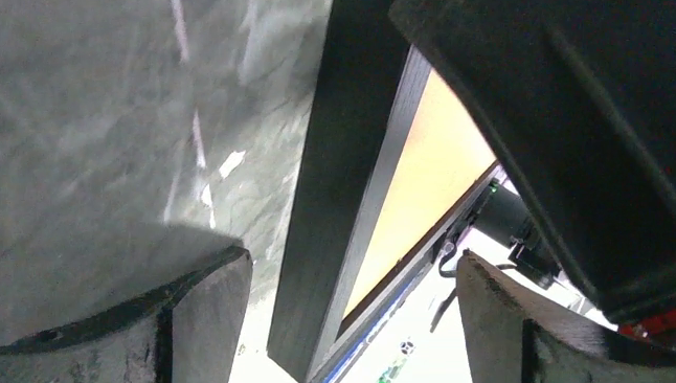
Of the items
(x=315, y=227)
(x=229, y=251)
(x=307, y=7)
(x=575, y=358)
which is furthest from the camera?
(x=315, y=227)

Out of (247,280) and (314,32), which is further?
(247,280)

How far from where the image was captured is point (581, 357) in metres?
0.061

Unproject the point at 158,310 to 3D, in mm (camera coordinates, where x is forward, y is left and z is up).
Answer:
(92, 36, -24)

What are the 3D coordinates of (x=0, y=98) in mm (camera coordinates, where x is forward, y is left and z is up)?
(70, 50, 14)

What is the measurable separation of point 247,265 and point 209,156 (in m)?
0.046

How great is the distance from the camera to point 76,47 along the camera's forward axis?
75mm

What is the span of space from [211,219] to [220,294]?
0.022 metres

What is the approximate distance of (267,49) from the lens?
4.38 inches

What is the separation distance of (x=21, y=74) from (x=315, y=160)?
3.50 inches

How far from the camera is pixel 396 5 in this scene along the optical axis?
0.349ft

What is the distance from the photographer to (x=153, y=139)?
9.8cm

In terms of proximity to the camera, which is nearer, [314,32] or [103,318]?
[103,318]

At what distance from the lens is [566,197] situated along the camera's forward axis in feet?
0.296

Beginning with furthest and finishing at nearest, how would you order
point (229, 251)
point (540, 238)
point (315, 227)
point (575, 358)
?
point (540, 238) > point (315, 227) > point (229, 251) > point (575, 358)

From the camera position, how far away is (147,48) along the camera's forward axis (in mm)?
85

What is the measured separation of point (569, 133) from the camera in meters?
0.088

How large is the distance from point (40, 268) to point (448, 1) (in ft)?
0.328

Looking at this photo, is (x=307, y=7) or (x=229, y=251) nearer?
(x=307, y=7)

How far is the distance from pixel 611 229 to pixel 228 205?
9.8cm

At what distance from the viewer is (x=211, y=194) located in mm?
124

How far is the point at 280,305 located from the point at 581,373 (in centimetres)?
15.3

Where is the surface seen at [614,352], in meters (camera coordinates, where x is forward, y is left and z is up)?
(0.064, -0.042, -0.024)
